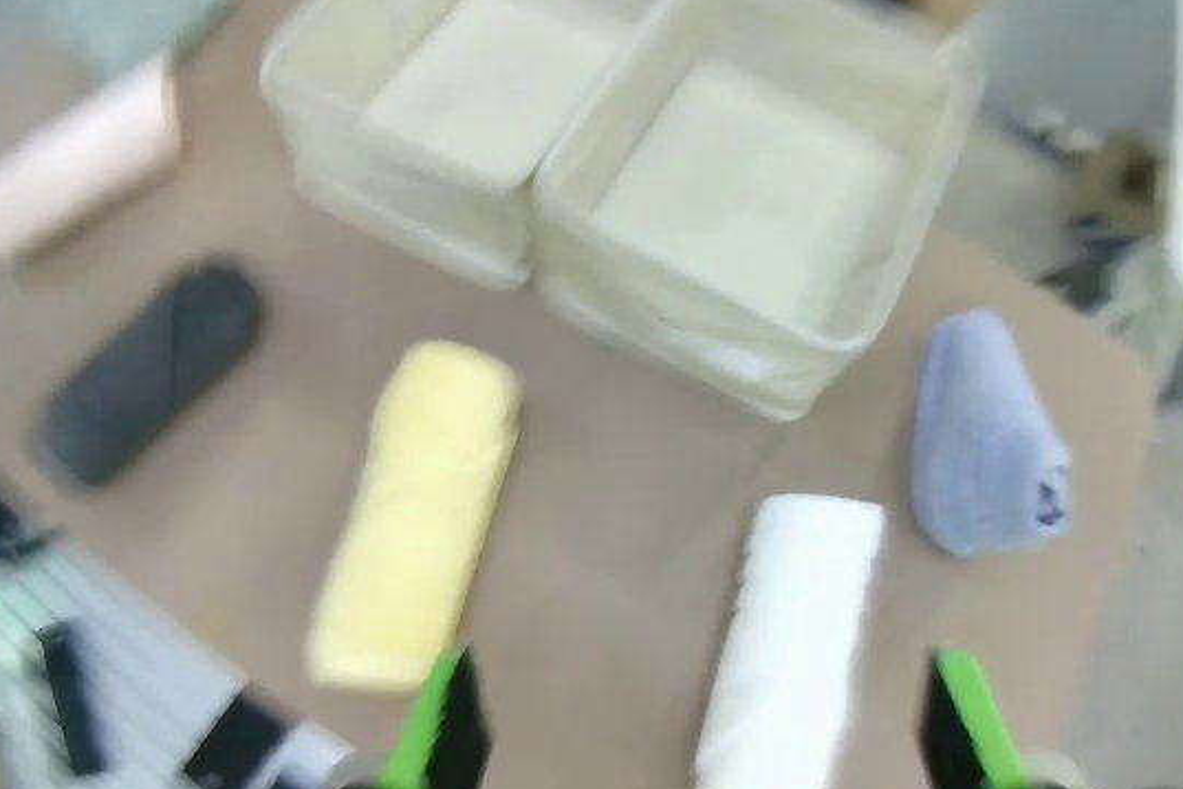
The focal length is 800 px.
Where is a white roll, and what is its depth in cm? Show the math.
Location: (780, 701)
Edges: (725, 647), (851, 678)
Size in pixels = sqrt((851 - 725)**2 + (678 - 647)**2) = 130 px
True size ~ 8.3 cm
Depth = focal length * true size / size in pixels = 800 * 8.3 / 130 = 51.1 cm
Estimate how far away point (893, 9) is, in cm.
66.3
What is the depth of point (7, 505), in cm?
58.7
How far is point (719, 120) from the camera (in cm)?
63.9
